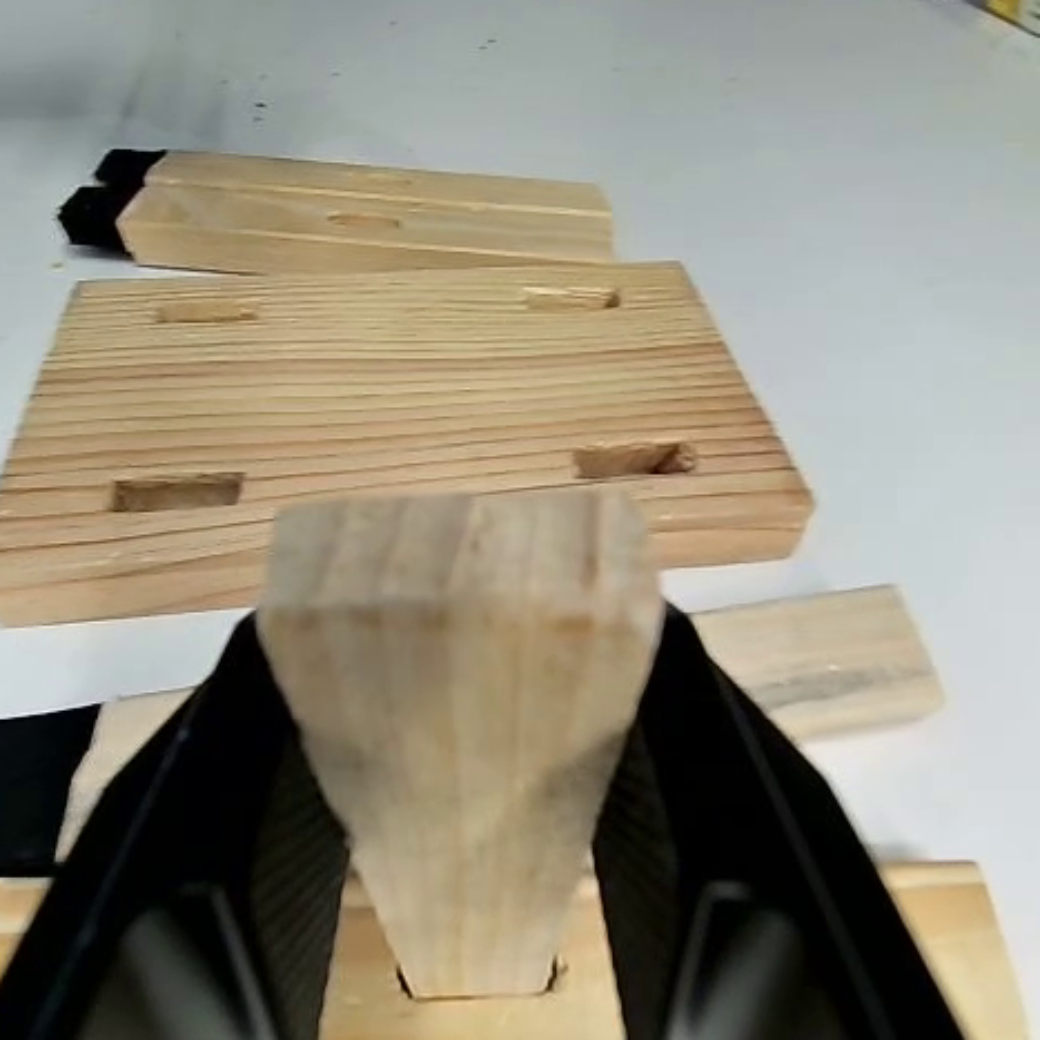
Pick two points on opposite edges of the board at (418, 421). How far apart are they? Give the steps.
Real size ~ 21.8 cm
Endpoints: (6, 458), (752, 392)
Apparent size = sqrt((752 - 6)**2 + (458 - 392)**2) = 749 px
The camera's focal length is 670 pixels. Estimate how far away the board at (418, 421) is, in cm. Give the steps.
Distance from the camera = focal length * real size / apparent size = 670 * 21.8 / 749 = 19.5 cm
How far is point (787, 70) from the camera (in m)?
0.428
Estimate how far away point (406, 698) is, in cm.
6.3
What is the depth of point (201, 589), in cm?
18.0
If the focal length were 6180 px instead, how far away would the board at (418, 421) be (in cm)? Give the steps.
Distance from the camera = focal length * real size / apparent size = 6180 * 21.8 / 749 = 179.9 cm
